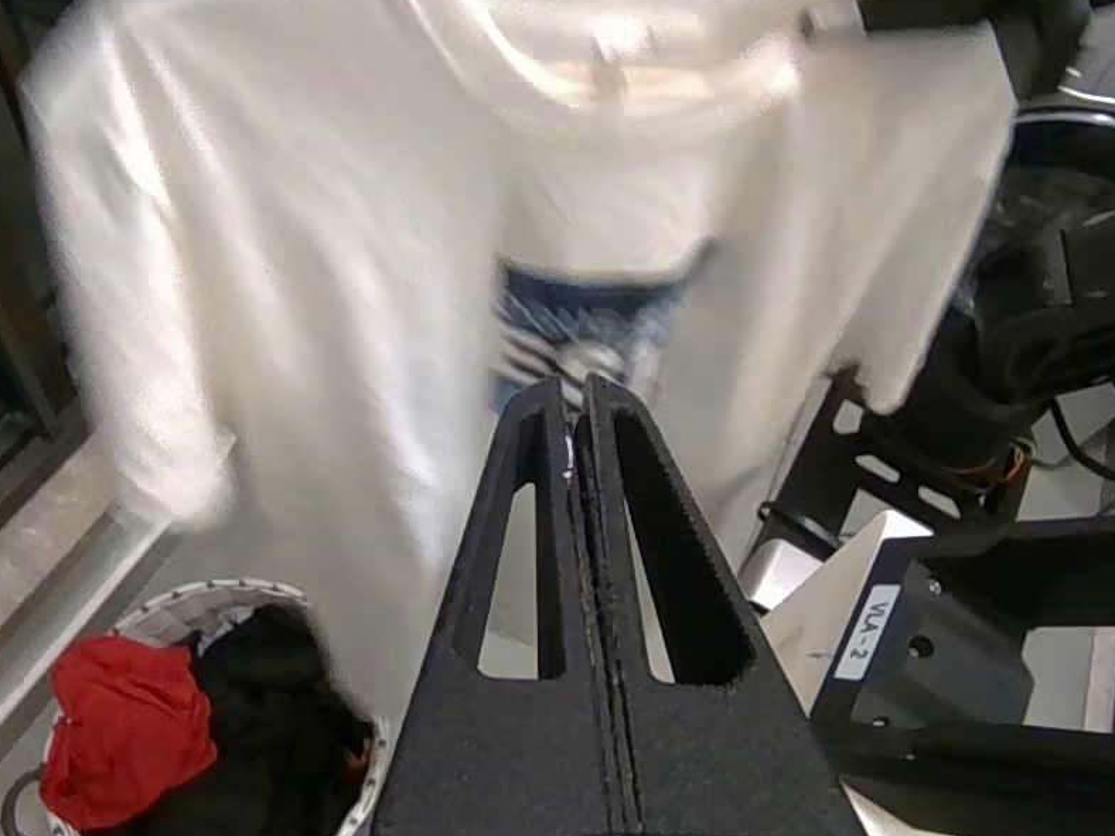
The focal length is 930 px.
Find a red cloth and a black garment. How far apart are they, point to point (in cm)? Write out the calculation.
Red cloth: at (126, 732), depth ≈ 95.5 cm
Black garment: at (263, 758), depth ≈ 100.4 cm
Gap across the image ≈ 13.7 cm
Depth gap = 100.4 - 95.5 = 4.9 cm
Distance = sqrt(gap across the image^2 + depth gap^2) = sqrt(13.7^2 + 4.9^2) = 14.5 cm
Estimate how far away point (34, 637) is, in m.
1.211
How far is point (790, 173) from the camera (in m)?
0.457
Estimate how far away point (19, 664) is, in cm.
121.1
